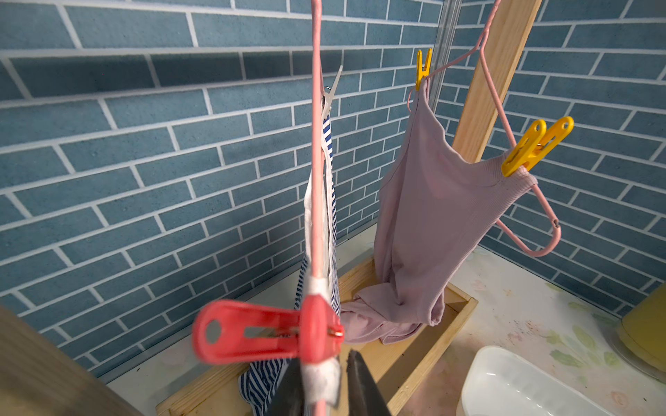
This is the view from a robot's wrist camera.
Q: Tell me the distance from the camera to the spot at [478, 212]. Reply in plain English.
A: 25.0 centimeters from the camera.
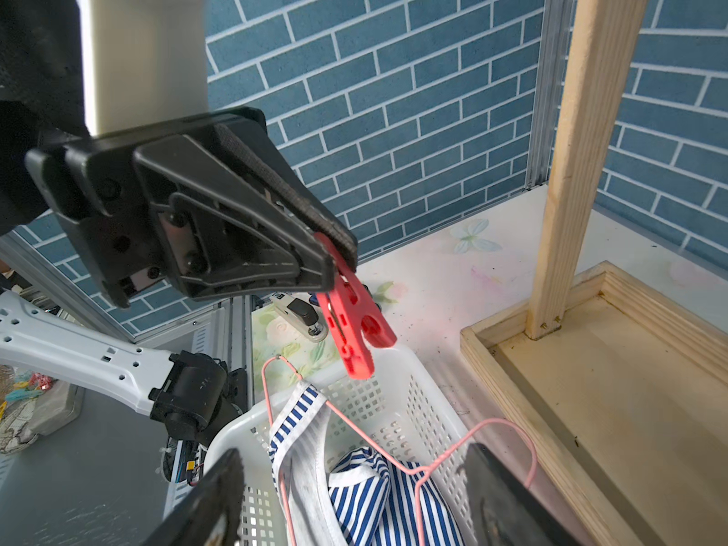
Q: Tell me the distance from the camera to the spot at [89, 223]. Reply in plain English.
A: 9.3 centimeters from the camera.
